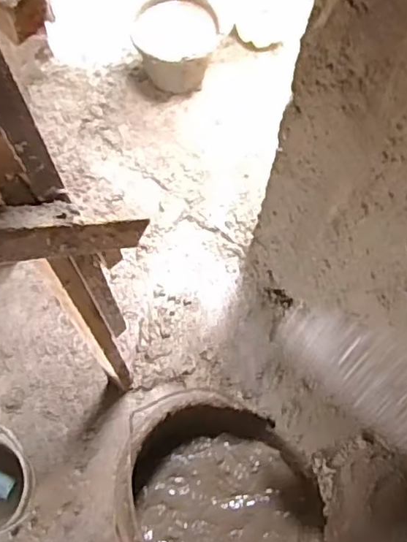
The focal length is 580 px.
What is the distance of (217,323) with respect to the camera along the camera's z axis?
1.452 m

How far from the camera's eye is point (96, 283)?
922 mm

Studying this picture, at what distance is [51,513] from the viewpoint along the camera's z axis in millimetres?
1261

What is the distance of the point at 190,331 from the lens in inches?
56.24

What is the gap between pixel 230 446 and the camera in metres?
0.669

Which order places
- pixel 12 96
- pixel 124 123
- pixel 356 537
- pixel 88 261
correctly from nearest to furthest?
pixel 12 96
pixel 88 261
pixel 356 537
pixel 124 123

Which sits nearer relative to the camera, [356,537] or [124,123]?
[356,537]

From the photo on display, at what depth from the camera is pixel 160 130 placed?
1657mm

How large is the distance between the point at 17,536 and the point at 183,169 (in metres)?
1.002

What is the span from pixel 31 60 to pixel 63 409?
2.963 feet

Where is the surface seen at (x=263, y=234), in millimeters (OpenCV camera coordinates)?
(140, -72, 1414)

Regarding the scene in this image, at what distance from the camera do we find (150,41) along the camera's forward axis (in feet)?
5.060

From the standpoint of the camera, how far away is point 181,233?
1.543m

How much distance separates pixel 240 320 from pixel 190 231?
10.45 inches

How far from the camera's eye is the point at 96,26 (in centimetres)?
168.6

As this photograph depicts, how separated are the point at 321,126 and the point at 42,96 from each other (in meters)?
0.941

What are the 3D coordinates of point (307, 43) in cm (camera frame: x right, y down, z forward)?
(14.5, -30.6, 88.7)

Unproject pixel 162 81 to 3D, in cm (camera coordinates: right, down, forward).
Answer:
(-10.9, -47.6, 163.8)

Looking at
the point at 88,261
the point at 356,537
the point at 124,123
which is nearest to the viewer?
the point at 88,261

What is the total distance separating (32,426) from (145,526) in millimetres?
782

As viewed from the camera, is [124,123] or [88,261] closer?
[88,261]

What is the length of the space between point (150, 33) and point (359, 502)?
48.22 inches
